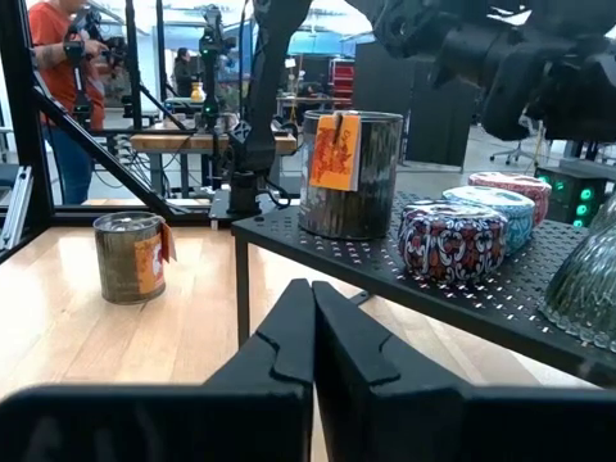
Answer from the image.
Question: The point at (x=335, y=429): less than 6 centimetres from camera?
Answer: no

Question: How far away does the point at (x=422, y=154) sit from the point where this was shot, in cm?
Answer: 368.1 centimetres

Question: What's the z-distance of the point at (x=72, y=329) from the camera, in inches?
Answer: 16.6 inches

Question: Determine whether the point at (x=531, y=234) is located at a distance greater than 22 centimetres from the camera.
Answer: yes

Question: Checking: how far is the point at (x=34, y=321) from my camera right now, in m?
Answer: 0.431 metres

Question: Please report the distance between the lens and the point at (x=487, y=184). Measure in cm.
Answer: 36.5 centimetres

